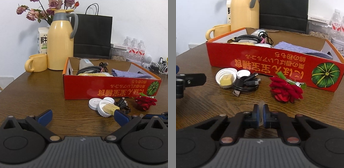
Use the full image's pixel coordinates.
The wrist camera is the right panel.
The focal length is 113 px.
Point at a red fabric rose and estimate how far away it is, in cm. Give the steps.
Location: (285, 90)
Opposite edges: (269, 84), (299, 98)
Size in pixels = √((299 − 269)² + (98 − 84)²) = 33 px
True size ≈ 5.3 cm
Depth = focal length × true size ÷ size in pixels = 113 × 5.3 ÷ 33 = 18.1 cm
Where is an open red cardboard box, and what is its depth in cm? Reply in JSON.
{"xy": [275, 65], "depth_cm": 22.3}
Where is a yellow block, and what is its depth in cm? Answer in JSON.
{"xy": [226, 79], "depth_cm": 19.4}
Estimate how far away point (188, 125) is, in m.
0.139
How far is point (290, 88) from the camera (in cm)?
15.9
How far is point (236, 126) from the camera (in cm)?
7.3
